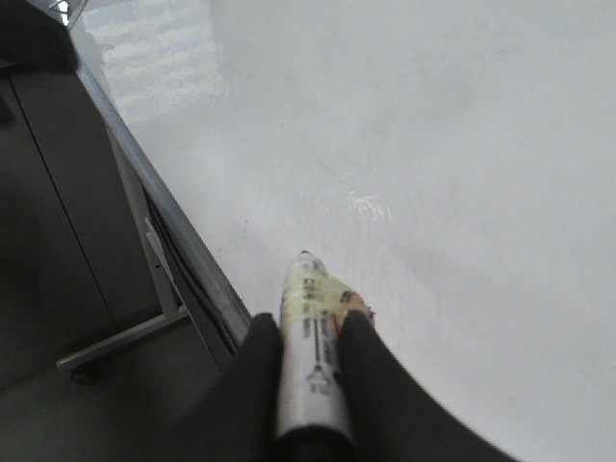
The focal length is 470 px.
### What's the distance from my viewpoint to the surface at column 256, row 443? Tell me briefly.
Roughly 6.5 centimetres from the viewpoint.

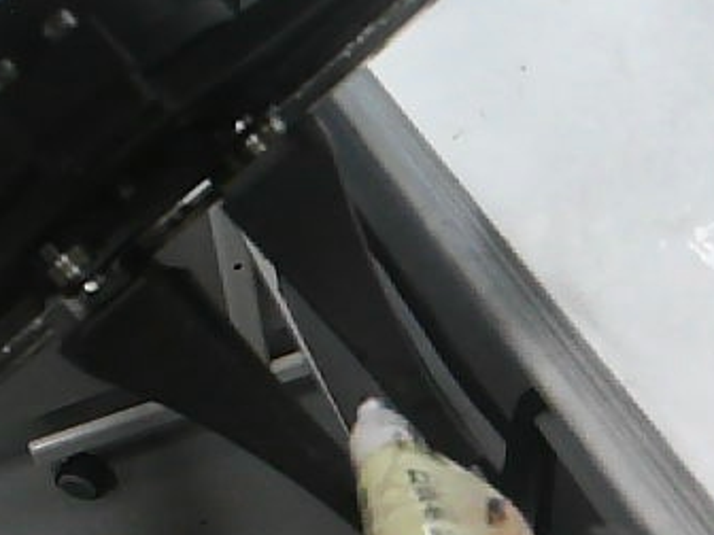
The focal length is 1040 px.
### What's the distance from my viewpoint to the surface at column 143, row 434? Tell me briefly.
Roughly 141.3 centimetres from the viewpoint.

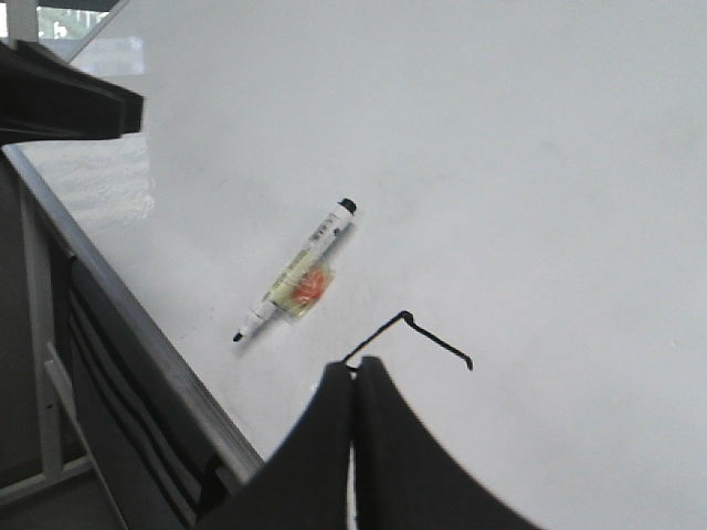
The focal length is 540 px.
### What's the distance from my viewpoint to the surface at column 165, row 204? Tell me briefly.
Roughly 53.2 centimetres from the viewpoint.

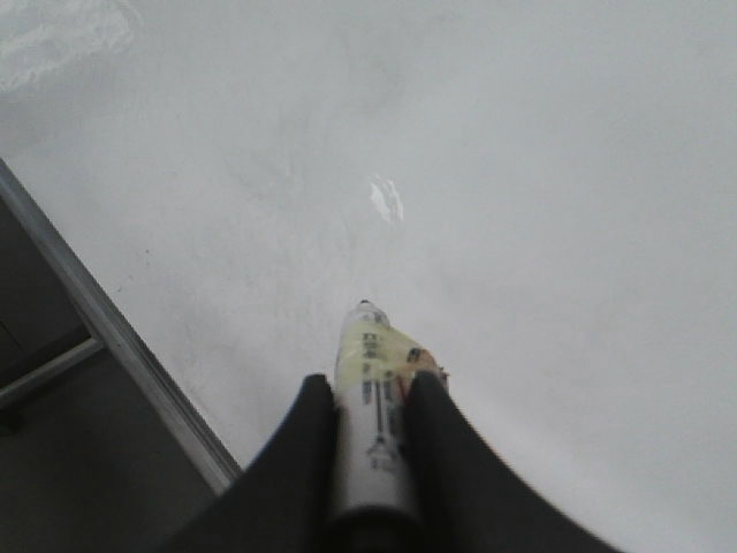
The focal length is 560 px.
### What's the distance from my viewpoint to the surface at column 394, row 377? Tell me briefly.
Roughly 11.9 centimetres from the viewpoint.

